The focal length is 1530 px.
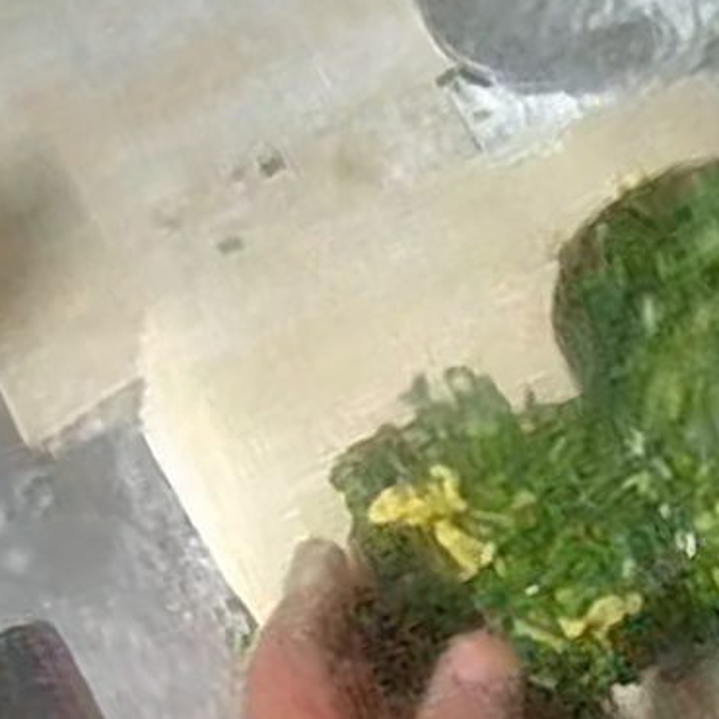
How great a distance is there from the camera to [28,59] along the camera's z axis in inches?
26.81

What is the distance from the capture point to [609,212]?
0.465m

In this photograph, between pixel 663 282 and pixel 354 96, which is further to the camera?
pixel 354 96

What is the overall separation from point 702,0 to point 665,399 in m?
0.200

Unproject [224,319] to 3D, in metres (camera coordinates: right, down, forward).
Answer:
(-0.049, -0.014, 0.574)

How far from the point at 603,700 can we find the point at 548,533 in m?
0.059

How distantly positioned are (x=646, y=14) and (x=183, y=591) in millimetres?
291

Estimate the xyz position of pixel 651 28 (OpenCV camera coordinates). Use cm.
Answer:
(11.6, -13.1, 61.0)

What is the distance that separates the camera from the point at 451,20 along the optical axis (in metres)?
0.627

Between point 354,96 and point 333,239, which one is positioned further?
point 354,96

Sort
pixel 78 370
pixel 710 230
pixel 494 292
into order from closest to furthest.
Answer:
pixel 710 230 → pixel 494 292 → pixel 78 370

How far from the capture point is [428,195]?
22.86 inches

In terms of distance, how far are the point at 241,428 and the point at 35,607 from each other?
0.116 m

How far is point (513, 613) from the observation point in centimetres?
49.8

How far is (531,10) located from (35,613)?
309 millimetres

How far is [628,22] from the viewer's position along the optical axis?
0.613 meters

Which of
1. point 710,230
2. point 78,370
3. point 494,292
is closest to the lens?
point 710,230

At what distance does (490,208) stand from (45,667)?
0.242m

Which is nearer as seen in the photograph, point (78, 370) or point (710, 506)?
point (710, 506)

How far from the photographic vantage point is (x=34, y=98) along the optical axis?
67.3cm

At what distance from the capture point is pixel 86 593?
1.974 ft

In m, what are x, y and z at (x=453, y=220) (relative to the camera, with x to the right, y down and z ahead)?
(0.036, -0.052, 0.579)

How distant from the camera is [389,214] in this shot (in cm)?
58.2
